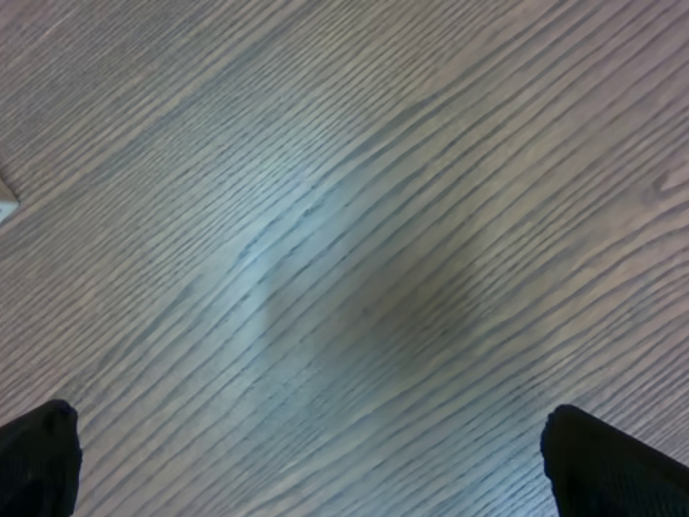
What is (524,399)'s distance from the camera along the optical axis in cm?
26.9

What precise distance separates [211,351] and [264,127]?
0.439 ft

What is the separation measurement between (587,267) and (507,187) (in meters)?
0.06

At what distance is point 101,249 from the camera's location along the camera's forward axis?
0.27m

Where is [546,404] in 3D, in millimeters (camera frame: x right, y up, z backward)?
(114, -83, -269)

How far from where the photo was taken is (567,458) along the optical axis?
90 millimetres

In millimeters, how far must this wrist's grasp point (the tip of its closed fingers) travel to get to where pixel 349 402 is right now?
182

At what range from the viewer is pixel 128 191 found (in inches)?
10.52

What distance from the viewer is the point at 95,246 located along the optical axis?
0.27 meters

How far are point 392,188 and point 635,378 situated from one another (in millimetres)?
173

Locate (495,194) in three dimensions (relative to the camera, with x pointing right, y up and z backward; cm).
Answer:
(8.5, 3.6, -26.6)

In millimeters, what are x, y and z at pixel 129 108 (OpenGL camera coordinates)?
(-126, 88, -266)

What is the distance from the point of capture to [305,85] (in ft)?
0.87

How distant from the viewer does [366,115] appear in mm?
266

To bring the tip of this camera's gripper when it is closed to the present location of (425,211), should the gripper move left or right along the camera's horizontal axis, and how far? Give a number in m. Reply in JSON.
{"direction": "right", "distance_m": 0.051}

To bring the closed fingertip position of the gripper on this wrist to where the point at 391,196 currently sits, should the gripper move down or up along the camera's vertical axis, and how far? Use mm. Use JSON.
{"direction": "up", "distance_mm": 70}

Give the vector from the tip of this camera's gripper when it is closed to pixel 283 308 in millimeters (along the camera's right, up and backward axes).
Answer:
(-31, 6, -174)

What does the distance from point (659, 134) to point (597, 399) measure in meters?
0.15

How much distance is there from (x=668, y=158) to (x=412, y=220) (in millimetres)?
145

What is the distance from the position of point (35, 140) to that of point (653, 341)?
1.234 ft

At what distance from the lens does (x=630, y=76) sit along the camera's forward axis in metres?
0.26

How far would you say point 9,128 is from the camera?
10.49 inches
